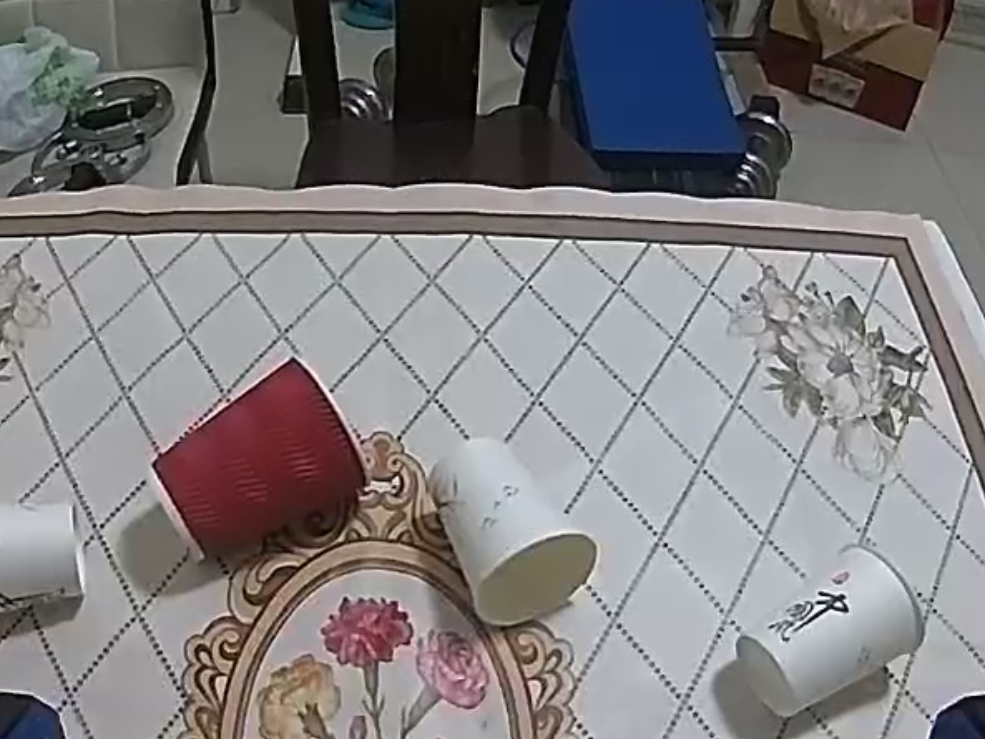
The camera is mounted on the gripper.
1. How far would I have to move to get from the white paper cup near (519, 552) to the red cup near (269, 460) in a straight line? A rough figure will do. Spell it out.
Fourteen centimetres
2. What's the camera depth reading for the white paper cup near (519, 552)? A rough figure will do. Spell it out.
Fifty-two centimetres
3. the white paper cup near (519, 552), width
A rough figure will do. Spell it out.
Six centimetres
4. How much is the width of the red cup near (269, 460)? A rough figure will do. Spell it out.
Seven centimetres
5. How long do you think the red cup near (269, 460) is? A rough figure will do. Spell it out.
Eleven centimetres
